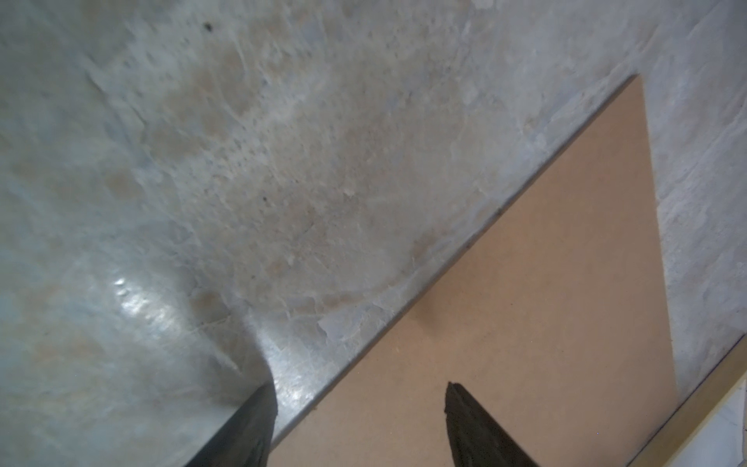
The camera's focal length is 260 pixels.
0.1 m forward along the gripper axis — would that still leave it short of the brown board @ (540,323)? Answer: No
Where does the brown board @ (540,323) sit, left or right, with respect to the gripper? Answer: Right
